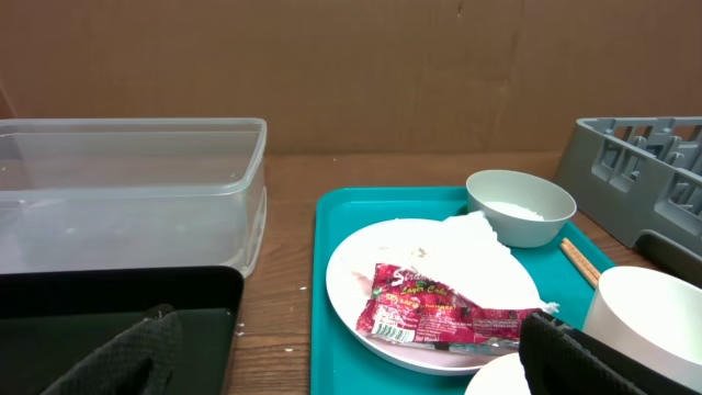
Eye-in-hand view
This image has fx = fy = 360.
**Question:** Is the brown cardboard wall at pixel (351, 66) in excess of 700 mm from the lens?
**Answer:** no

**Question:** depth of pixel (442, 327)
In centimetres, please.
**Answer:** 26.0 cm or so.

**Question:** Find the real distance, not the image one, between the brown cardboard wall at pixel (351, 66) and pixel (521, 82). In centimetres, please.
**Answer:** It's about 28.5 cm.

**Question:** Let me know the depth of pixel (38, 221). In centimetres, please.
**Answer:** Approximately 28.5 cm.

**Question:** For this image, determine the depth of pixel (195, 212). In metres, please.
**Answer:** 0.290 m or so.

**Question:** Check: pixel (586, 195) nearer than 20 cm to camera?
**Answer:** no

